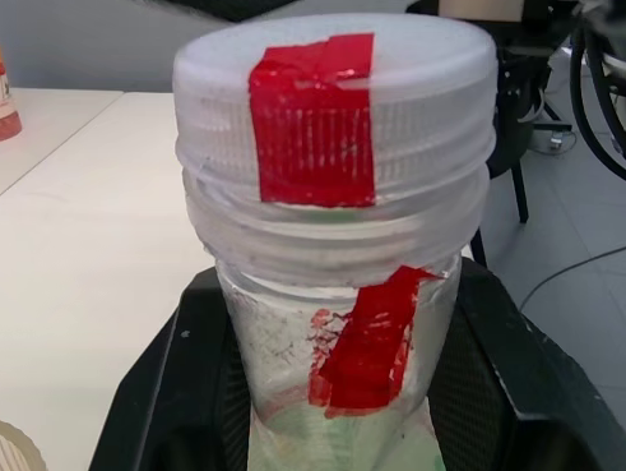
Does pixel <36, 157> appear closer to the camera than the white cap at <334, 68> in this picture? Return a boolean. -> false
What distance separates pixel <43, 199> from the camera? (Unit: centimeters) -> approximately 41.6 centimeters
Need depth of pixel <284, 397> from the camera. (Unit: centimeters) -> approximately 6.8 centimeters
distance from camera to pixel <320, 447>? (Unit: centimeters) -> approximately 7.5 centimeters
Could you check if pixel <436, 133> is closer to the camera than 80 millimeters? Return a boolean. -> true
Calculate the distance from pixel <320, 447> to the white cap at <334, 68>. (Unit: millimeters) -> approximately 53 millimeters
